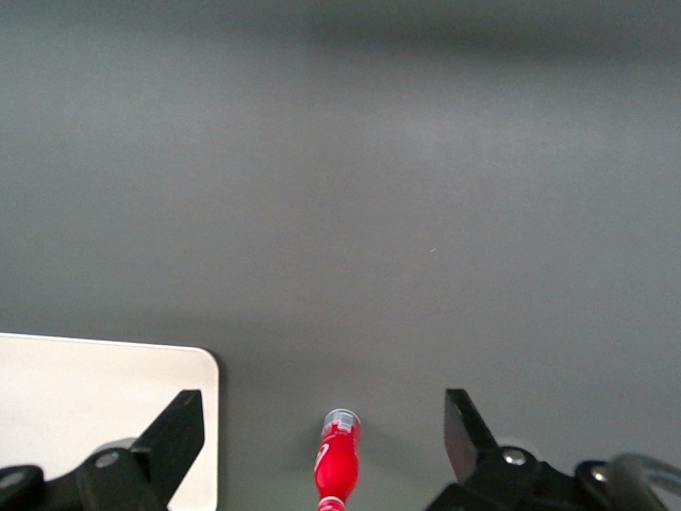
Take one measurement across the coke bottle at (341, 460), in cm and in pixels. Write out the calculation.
Actual size ≈ 5.0 cm
Endpoints: (316, 459), (359, 461)
Size in the image = √((359 - 316)² + (461 - 459)²) = 43 px
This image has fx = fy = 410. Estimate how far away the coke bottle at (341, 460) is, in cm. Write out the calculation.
Depth = focal length × actual size / size in the image = 410 × 5.0 / 43 = 47.7 cm
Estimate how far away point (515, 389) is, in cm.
56.7
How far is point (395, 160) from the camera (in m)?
0.543
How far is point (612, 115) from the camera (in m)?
0.517
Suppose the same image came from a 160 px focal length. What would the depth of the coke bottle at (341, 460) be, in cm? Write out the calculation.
Depth = focal length × actual size / size in the image = 160 × 5.0 / 43 = 18.6 cm
